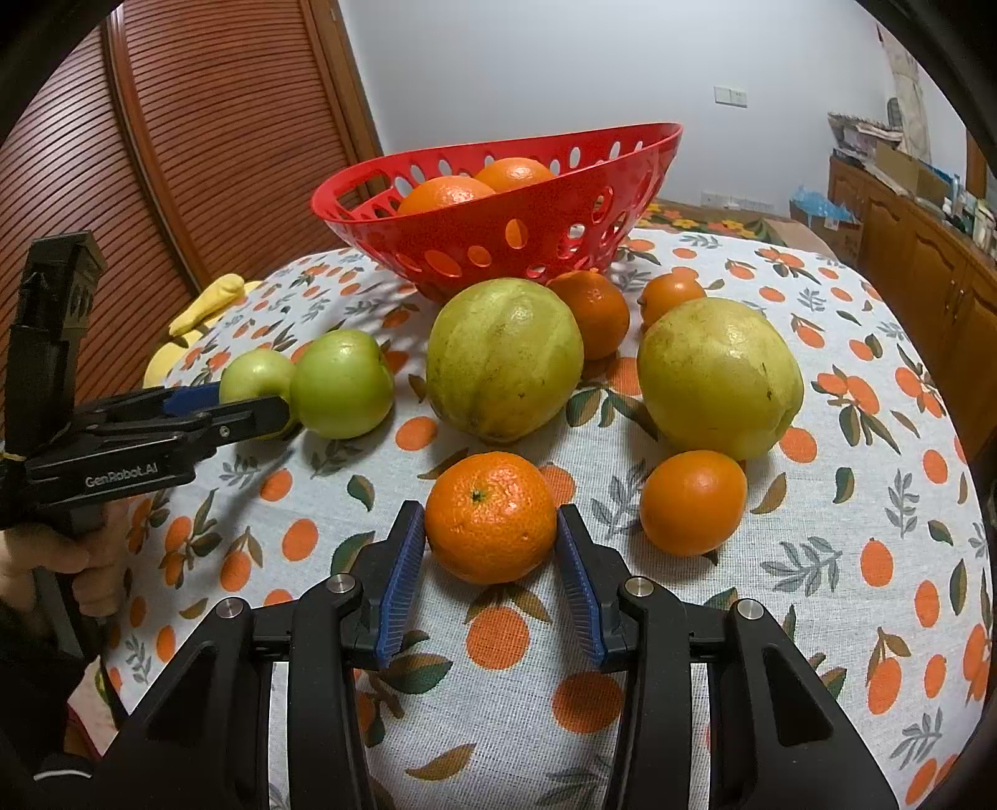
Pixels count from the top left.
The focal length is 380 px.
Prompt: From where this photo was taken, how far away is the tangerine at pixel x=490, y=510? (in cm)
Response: Approximately 11 cm.

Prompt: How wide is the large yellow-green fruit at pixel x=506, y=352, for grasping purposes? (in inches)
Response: 2 in or so.

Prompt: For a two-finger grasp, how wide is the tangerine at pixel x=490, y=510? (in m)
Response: Probably around 0.04 m.

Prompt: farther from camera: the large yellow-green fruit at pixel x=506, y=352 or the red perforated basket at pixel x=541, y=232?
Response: The red perforated basket.

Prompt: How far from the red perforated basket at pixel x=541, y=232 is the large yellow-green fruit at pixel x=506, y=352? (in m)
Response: They're about 0.07 m apart.

